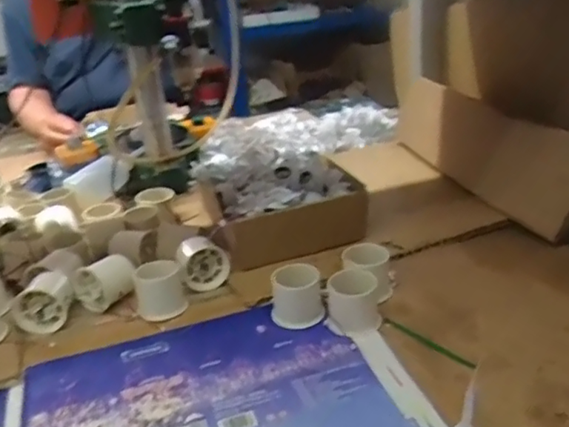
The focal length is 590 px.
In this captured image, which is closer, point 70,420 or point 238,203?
point 70,420

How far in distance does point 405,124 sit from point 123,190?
49.1cm

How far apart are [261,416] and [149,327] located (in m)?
0.189

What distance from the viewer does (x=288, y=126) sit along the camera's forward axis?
1.218 meters

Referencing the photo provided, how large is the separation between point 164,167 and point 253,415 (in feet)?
1.735

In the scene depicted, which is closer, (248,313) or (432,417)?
(432,417)

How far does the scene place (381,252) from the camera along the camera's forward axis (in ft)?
2.240

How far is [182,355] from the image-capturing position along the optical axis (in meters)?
0.614

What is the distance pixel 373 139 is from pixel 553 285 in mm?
544

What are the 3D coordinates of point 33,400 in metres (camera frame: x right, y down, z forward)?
(-0.239, 0.179, 0.562)

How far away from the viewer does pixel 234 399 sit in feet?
1.788

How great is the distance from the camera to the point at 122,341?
2.105ft

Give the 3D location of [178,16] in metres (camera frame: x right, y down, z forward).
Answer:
(-0.150, -0.280, 0.837)

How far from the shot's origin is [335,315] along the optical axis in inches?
24.64

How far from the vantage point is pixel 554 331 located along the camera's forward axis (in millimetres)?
627

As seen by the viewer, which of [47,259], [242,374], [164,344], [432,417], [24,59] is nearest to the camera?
[432,417]

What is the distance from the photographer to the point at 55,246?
754 millimetres

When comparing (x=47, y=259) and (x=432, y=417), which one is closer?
(x=432, y=417)

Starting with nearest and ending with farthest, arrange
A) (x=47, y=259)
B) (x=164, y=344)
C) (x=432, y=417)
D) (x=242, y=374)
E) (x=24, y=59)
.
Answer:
(x=432, y=417)
(x=242, y=374)
(x=164, y=344)
(x=47, y=259)
(x=24, y=59)

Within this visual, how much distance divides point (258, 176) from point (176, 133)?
41.7 centimetres

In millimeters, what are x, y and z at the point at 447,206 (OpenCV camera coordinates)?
(223, -10, 807)

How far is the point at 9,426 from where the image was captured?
53.5 centimetres

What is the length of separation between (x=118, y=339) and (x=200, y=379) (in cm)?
12.2
